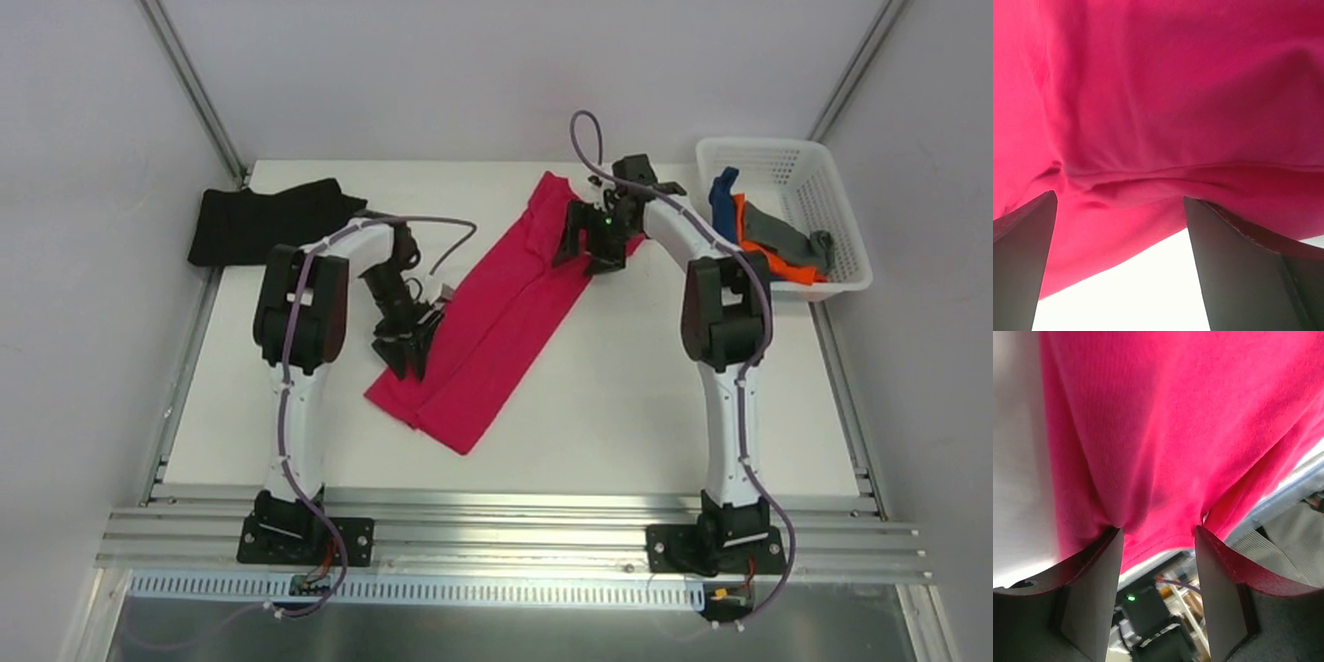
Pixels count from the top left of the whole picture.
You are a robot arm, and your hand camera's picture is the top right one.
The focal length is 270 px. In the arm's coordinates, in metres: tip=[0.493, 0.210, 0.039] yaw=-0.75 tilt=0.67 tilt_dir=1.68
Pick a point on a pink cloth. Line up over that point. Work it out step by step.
Pink cloth: at (1176, 83)
Spot straight below the gripper: (1135, 178)
Gap right in the image ≈ 0.020 m
Gap up in the image ≈ 0.057 m
Image right, in the arm's axes = (cos(yaw), sin(yaw)) = (cos(-0.75), sin(-0.75)) = (0.732, -0.682)
Image up, in the arm's axes = (-sin(yaw), cos(yaw)) = (0.682, 0.732)
Move = gap right × image right + gap up × image up = 0.020 × (0.732, -0.682) + 0.057 × (0.682, 0.732) = (0.054, 0.028) m
Target = tip + move = (0.493, 0.210) + (0.054, 0.028) = (0.547, 0.238) m
Length of the move = √(0.054² + 0.028²) = 0.061 m
Lined up to begin with (within 0.02 m)? 0.061 ≥ 0.02, so no
